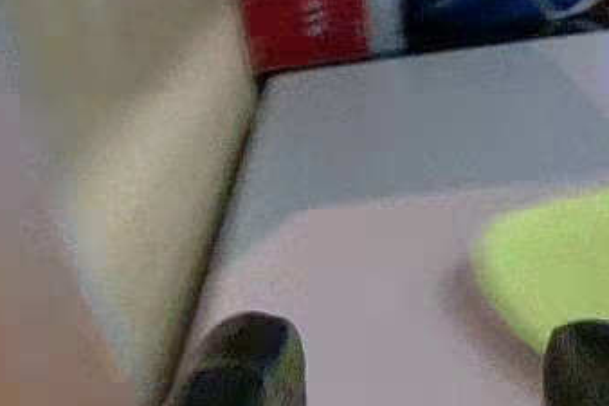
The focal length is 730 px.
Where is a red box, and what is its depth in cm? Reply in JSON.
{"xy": [303, 15], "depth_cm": 82.1}
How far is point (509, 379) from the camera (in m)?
0.31
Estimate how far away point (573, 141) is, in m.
0.52
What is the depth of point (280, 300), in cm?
39.0
